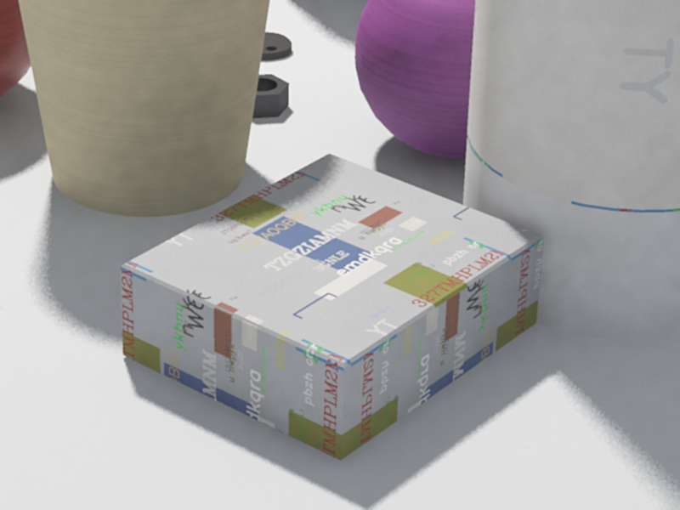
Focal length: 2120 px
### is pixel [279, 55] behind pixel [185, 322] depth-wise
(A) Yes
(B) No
(A)

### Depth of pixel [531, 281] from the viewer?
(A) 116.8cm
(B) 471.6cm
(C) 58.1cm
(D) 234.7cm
(C)

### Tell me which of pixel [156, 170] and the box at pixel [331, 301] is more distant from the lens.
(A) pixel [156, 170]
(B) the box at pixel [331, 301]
(A)

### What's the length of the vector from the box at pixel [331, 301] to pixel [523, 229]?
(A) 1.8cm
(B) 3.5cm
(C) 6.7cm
(C)

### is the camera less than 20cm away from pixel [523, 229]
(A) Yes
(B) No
(B)

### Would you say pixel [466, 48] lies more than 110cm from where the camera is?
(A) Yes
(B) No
(B)

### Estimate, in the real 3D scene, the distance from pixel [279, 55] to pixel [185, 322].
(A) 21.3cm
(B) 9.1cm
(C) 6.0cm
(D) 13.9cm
(A)

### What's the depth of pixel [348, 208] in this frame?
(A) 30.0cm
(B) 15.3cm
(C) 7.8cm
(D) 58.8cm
(D)

